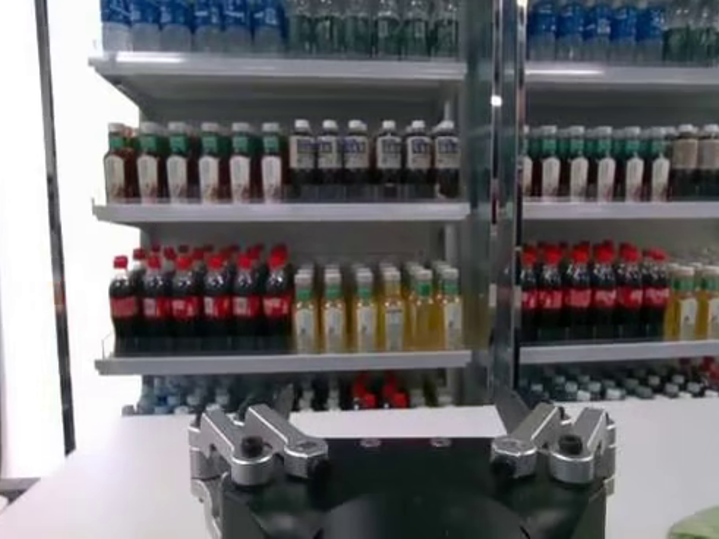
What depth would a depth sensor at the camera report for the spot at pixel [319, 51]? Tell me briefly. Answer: The depth of the spot at pixel [319, 51] is 4 feet.
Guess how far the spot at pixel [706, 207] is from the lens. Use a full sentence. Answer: Relative to the camera, the spot at pixel [706, 207] sits at a depth of 4 feet.
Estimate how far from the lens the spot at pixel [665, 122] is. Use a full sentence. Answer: As far as I can tell, the spot at pixel [665, 122] is 5 feet from the camera.
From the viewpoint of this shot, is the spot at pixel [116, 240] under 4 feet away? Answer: No.
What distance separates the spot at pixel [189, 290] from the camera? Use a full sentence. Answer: Looking through the camera, the spot at pixel [189, 290] is about 4 feet away.
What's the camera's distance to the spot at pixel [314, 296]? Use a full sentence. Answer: The picture puts the spot at pixel [314, 296] at a depth of 4 feet.
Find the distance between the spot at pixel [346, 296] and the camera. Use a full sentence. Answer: The z-distance from the camera to the spot at pixel [346, 296] is 4 feet.
